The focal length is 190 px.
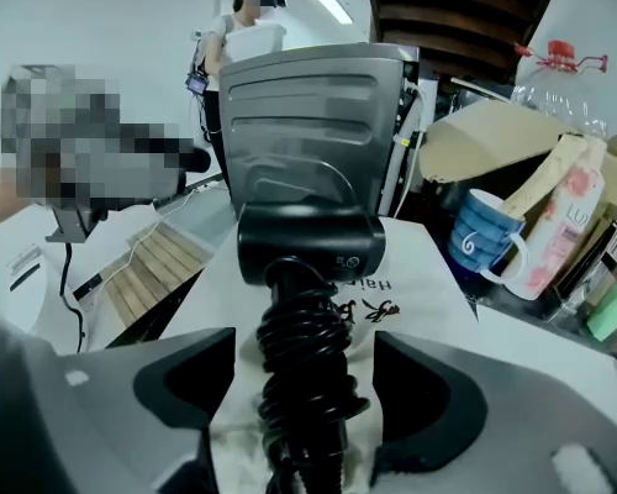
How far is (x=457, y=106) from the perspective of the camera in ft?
2.854

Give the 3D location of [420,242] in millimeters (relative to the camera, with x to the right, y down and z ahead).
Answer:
(141, -5, 216)

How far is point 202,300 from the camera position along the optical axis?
5.67 inches

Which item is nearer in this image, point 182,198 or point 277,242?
point 277,242

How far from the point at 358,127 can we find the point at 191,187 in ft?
6.106

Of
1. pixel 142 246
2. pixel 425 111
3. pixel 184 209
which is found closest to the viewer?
pixel 425 111

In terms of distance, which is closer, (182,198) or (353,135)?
(353,135)

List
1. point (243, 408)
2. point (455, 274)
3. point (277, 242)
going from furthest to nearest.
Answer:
point (455, 274) → point (277, 242) → point (243, 408)

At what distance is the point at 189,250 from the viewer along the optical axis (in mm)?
1134

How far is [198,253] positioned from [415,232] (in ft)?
4.062

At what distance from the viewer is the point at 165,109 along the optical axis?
104.1 centimetres

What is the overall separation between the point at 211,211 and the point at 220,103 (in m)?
1.159

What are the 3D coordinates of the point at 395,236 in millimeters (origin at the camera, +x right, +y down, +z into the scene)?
(111, -13, 225)

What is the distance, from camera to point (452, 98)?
88.8 centimetres

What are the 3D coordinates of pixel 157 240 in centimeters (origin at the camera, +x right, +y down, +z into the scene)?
(-116.5, -4.4, 119.8)

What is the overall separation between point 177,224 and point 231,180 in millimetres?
1093

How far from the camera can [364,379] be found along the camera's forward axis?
0.119 meters

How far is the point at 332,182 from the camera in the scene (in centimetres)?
42.9

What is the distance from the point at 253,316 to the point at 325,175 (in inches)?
14.88

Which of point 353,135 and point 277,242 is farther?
point 353,135

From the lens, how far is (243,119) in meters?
0.438

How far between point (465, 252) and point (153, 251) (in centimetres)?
161.0

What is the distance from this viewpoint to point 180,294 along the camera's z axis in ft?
0.503
